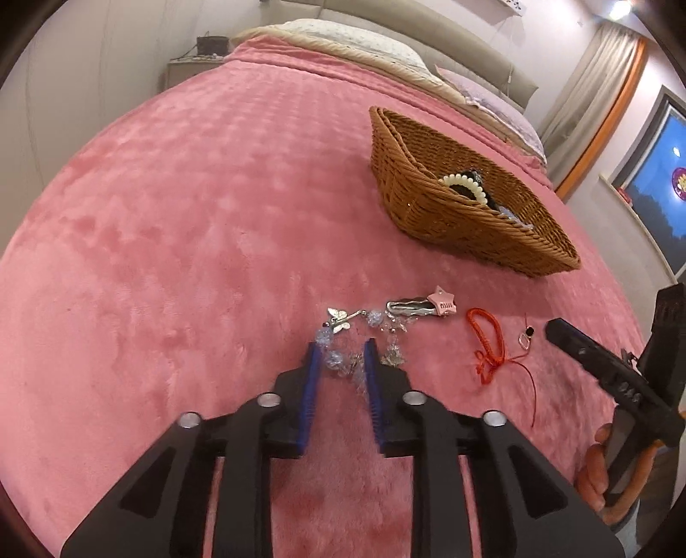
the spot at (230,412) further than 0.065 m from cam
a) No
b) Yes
b
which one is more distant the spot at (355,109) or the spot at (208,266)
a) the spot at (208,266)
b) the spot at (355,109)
b
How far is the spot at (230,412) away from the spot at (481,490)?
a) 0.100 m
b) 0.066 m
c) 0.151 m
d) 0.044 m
a
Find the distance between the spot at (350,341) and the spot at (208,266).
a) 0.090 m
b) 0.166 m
a
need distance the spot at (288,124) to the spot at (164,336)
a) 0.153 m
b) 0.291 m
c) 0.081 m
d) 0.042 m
b
